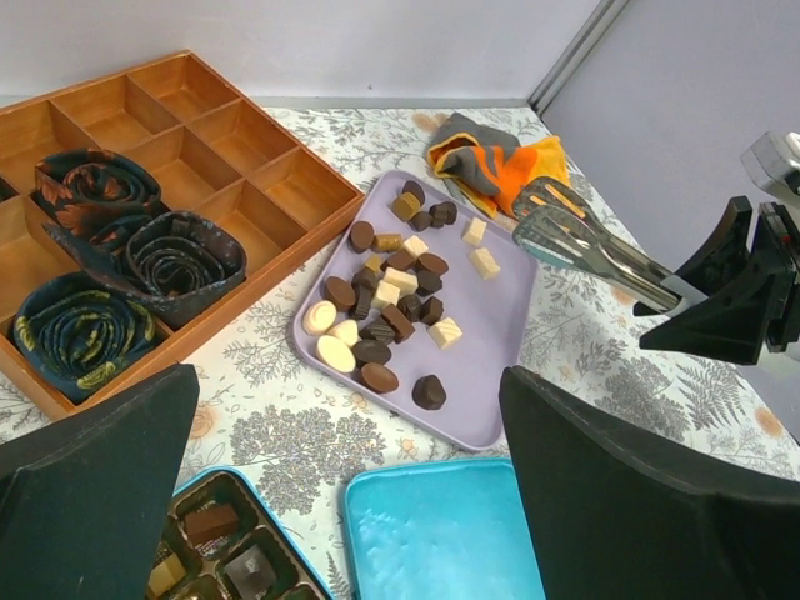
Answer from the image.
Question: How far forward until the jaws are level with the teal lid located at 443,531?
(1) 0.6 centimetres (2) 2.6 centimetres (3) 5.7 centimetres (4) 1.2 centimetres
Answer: (3) 5.7 centimetres

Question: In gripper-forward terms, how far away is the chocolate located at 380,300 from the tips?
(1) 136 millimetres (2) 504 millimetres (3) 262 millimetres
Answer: (3) 262 millimetres

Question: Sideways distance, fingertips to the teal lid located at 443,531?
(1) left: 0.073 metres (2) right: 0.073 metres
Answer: (2) right: 0.073 metres

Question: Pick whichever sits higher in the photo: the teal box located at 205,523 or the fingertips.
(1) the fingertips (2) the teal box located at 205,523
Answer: (1) the fingertips

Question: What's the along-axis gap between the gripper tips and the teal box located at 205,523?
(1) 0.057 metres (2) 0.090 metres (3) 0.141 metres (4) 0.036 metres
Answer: (4) 0.036 metres

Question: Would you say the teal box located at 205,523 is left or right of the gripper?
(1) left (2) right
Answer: (1) left

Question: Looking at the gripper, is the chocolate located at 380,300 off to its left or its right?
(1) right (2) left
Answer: (1) right

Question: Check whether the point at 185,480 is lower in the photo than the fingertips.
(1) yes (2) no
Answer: (1) yes

